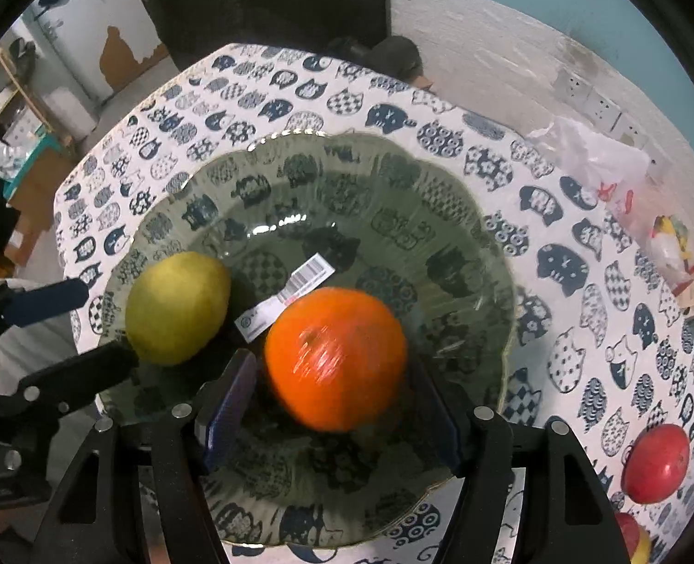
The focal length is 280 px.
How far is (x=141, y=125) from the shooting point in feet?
0.93

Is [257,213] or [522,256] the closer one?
[522,256]

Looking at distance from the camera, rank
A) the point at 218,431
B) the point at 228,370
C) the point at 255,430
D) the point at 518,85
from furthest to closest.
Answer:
the point at 518,85 > the point at 255,430 > the point at 228,370 > the point at 218,431

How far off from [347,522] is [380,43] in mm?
917

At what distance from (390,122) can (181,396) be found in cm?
27.5

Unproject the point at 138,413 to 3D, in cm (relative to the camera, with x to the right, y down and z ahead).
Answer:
(-14.5, 9.3, 14.4)

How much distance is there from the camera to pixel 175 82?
1.012 ft

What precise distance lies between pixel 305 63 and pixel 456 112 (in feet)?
0.64

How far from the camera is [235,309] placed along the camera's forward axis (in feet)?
0.61

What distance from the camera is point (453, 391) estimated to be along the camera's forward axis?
86mm

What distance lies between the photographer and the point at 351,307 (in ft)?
0.38

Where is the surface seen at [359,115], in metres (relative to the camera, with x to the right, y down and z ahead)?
(0.013, -0.157, 0.237)

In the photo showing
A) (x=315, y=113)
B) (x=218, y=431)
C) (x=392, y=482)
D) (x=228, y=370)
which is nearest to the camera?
(x=218, y=431)

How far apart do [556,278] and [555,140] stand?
19.84 inches

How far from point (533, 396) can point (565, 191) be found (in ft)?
0.53

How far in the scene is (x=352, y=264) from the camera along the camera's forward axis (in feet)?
0.63

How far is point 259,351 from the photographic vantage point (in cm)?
17.0

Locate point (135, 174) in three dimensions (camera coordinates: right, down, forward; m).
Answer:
(-0.257, -0.133, 0.258)

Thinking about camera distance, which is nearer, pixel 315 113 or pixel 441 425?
pixel 441 425

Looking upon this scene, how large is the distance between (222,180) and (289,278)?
0.12m

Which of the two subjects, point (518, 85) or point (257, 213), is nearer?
point (257, 213)

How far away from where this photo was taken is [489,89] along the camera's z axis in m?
0.56

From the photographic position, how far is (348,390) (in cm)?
10.5
